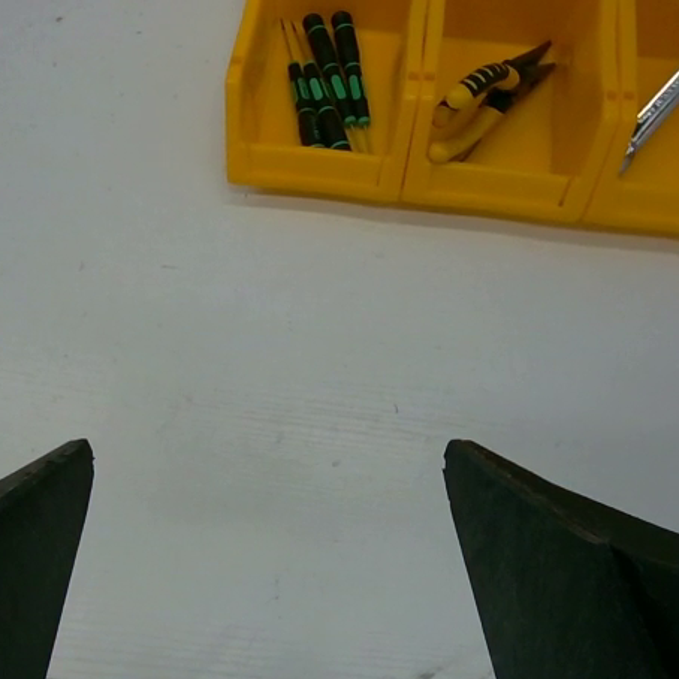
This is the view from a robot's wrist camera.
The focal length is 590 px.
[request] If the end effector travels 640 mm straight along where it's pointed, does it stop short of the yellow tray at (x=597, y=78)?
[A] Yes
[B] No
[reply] B
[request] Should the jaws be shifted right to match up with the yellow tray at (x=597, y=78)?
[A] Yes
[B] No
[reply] A
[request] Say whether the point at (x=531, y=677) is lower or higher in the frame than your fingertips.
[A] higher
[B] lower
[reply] B
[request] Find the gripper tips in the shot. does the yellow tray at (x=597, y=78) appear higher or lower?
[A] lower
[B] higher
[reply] B
